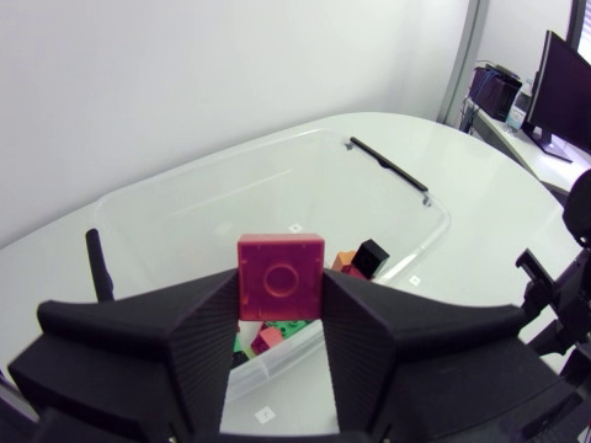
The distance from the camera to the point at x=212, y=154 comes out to 0.585 metres.
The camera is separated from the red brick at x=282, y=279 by 0.103 metres.
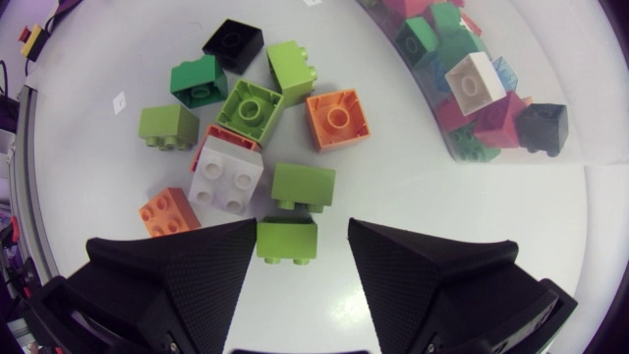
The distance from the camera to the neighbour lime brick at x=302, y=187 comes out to 0.114 metres.
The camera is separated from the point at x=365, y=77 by 0.156 metres.
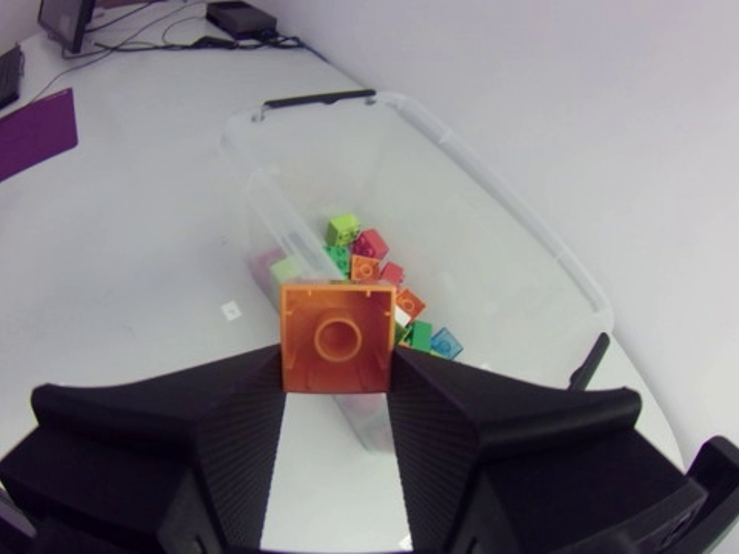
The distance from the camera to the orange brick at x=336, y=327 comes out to 0.095 metres.
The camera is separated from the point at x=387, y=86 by 0.636 metres.
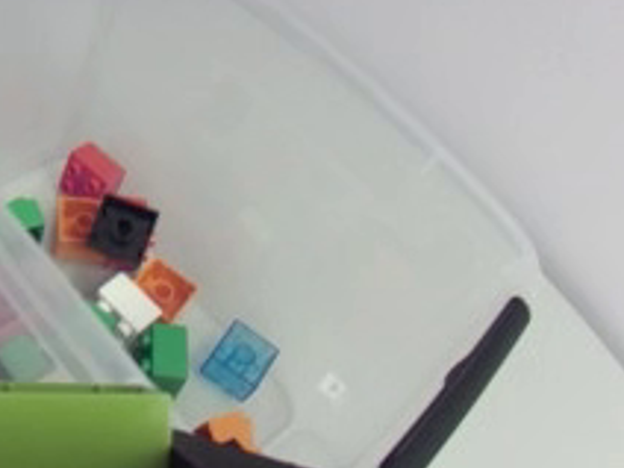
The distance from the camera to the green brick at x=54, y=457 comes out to 0.080 metres.
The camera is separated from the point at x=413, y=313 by 0.319 metres.
